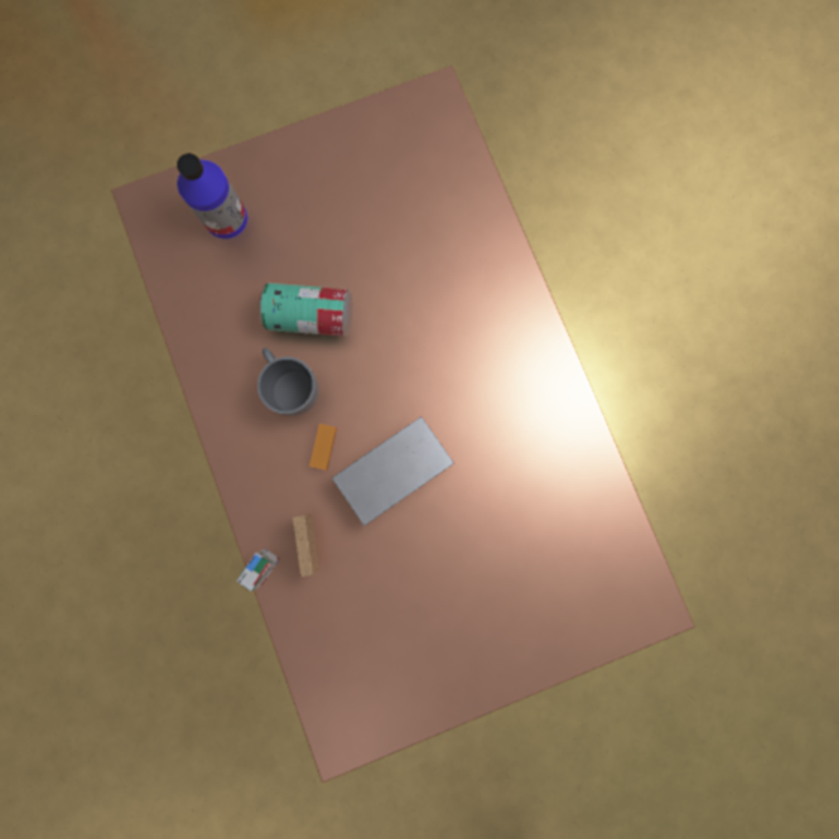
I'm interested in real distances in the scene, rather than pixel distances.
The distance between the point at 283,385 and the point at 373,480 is 19 centimeters.
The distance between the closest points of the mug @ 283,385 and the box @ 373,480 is 10 centimeters.
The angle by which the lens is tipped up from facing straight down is 7 deg.
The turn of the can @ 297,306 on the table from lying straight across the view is 5 deg.
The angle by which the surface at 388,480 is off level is 0 deg.
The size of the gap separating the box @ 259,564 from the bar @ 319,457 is 13 centimeters.
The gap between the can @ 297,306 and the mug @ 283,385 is 3 centimeters.
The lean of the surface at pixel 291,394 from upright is 90 deg.
